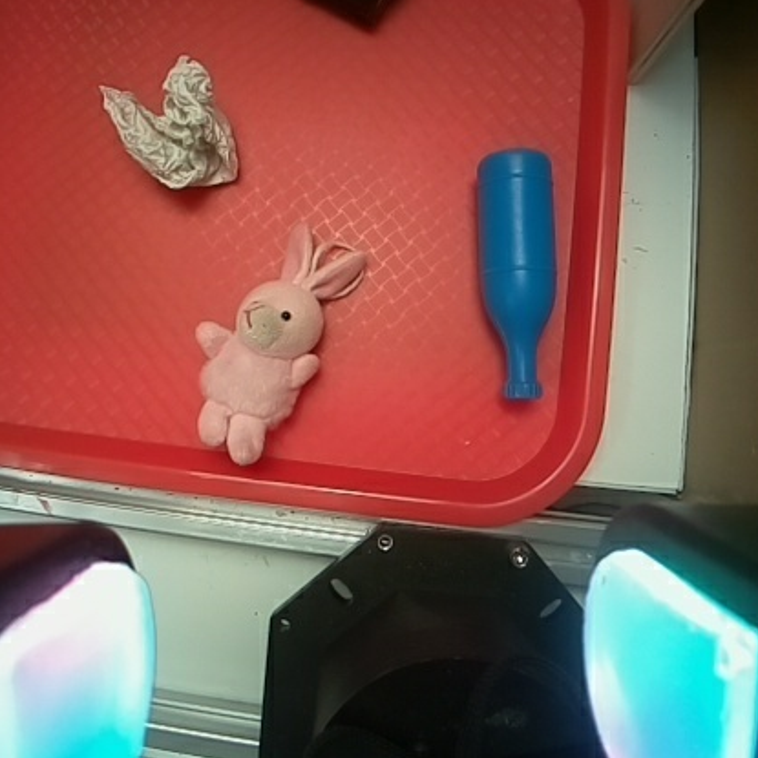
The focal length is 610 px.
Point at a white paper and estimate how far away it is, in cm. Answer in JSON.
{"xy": [176, 123], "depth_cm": 26.1}
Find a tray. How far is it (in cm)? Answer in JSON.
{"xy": [11, 411], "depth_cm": 29.1}
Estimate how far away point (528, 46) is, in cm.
29.9
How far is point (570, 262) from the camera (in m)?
0.28
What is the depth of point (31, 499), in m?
0.29
